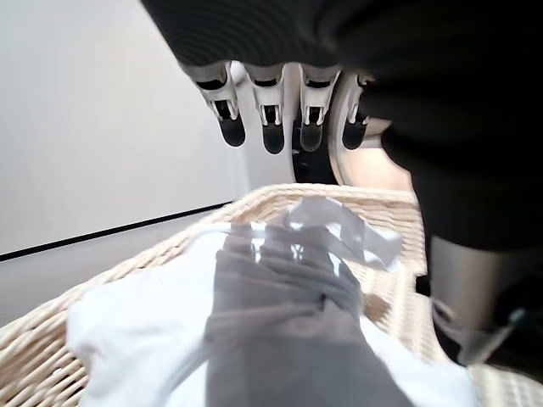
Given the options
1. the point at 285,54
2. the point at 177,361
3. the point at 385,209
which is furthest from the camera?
the point at 385,209

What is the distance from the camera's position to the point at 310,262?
8.86 inches

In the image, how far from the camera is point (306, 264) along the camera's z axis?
22.3 cm

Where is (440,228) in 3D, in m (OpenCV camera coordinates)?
(0.040, 0.003, 0.065)

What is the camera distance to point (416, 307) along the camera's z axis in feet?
0.821

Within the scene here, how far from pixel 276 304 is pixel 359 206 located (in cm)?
19.6

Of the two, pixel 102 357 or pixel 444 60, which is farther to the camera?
pixel 102 357

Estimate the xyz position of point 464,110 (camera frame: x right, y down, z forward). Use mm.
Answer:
(34, -19, 48)

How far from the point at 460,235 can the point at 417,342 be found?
198mm

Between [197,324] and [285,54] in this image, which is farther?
[197,324]

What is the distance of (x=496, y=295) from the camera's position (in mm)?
68

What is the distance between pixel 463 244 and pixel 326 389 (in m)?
0.133

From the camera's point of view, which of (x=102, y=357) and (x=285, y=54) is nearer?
(x=285, y=54)

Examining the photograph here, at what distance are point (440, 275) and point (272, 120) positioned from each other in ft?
0.412

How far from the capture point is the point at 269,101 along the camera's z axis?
0.145 m

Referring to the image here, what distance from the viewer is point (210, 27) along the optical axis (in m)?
0.067

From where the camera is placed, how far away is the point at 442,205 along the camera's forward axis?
6.0 centimetres

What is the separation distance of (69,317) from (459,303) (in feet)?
0.765

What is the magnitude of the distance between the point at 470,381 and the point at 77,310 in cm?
28.4

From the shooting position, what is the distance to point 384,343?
0.196 m

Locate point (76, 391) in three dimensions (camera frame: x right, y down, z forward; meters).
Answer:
(-0.138, 0.120, 0.183)

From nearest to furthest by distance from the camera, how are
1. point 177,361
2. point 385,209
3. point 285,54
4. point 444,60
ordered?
point 444,60 < point 285,54 < point 177,361 < point 385,209

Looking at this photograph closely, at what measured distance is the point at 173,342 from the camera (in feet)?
0.557
